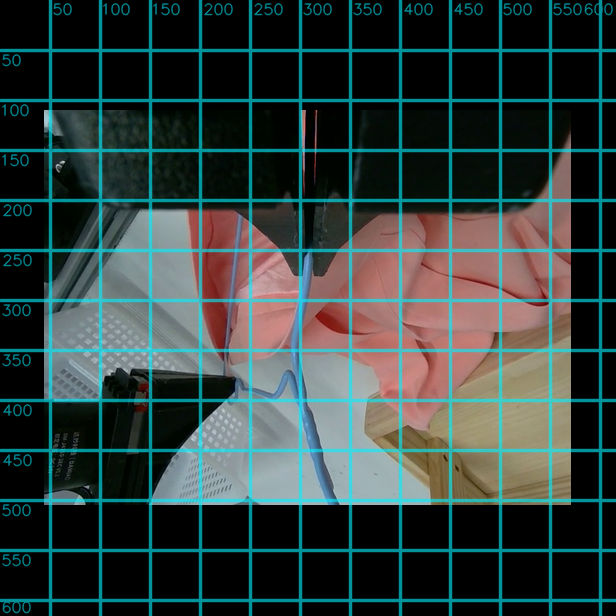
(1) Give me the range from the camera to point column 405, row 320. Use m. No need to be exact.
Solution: Somewhere near 0.25 m.
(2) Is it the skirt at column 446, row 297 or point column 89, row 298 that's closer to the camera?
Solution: The skirt at column 446, row 297, I think.
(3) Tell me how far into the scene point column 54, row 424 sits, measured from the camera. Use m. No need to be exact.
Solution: Around 0.20 m.
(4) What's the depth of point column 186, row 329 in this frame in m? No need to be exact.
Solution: It's roughly 0.43 m from the lens.
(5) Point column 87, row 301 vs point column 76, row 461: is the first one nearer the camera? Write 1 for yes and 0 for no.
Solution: 0
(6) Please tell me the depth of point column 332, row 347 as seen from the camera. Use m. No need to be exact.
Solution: Somewhere near 0.30 m.
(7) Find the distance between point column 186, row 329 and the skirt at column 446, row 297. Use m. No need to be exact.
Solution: Just about 0.33 m.
